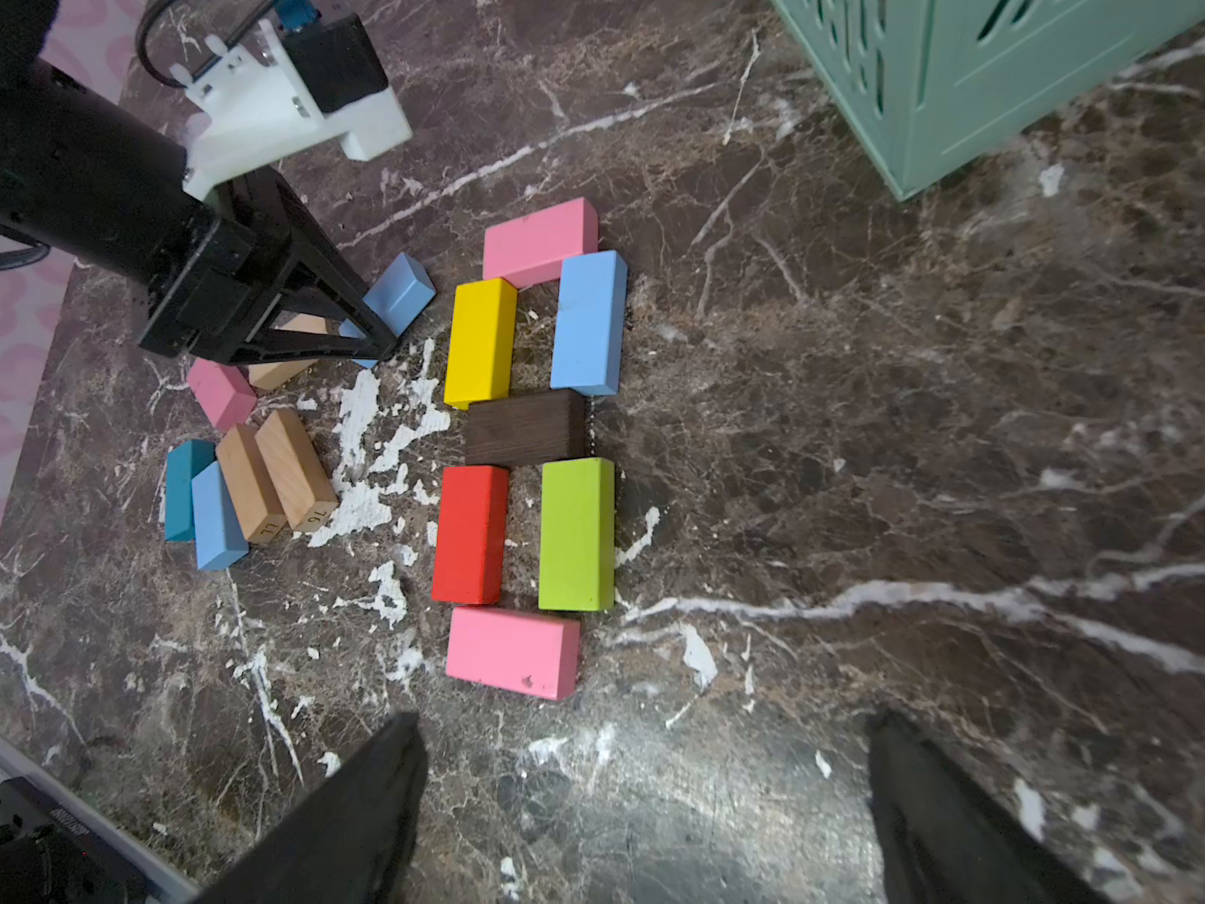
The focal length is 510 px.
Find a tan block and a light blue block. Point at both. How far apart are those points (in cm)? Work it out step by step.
Tan block: at (294, 465), depth ≈ 30.0 cm
Light blue block: at (214, 516), depth ≈ 32.4 cm
Offset across the image ≈ 7.4 cm
Depth offset = 32.4 - 30.0 = 2.4 cm
Total distance = √(offset across the image² + depth offset²) = √(7.4² + 2.4²) = 7.8 cm
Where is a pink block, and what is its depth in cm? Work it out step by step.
Position in the image: (530, 242)
Opposite edges: (483, 266), (598, 228)
Size in pixels = √((598 - 483)² + (266 - 228)²) = 121 px
True size ≈ 6.3 cm
Distance = focal length · true size / size in pixels = 510 · 6.3 / 121 = 26.6 cm
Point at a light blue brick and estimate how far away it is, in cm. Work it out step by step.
Position in the image: (596, 274)
Opposite edges: (583, 394), (596, 253)
Size in pixels = √((596 - 583)² + (394 - 253)²) = 142 px
True size ≈ 6.2 cm
Distance = focal length · true size / size in pixels = 510 · 6.2 / 142 = 22.3 cm
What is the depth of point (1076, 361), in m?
0.169
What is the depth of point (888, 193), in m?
0.203
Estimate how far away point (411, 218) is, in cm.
31.8
